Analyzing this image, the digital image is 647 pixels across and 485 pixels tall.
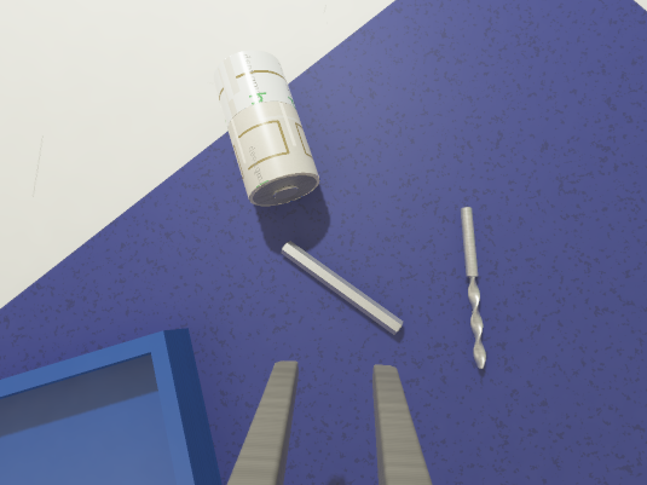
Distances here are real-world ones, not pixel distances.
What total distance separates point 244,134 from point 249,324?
86 millimetres

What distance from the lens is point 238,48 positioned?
8.16 inches

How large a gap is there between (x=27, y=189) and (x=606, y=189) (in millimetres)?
291

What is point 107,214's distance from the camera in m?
0.200

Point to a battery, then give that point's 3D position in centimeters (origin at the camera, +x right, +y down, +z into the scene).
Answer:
[265,128], at (-2.4, -4.7, 15.9)

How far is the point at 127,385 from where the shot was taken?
0.584 ft

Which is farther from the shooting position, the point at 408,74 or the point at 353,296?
the point at 408,74

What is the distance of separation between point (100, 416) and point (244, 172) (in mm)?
132

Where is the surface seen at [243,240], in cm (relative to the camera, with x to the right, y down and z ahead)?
(-3.9, -0.1, 18.6)

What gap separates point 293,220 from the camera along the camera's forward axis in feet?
0.607

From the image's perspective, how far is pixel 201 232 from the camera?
0.623 ft

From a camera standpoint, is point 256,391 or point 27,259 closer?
point 256,391

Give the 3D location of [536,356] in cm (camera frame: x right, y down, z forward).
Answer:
(9.3, 5.0, 16.1)

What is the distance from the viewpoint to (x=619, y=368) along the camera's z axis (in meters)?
0.156

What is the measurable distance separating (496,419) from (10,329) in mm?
236

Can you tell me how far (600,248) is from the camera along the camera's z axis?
6.49 inches

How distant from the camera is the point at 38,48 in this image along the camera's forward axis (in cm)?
22.3
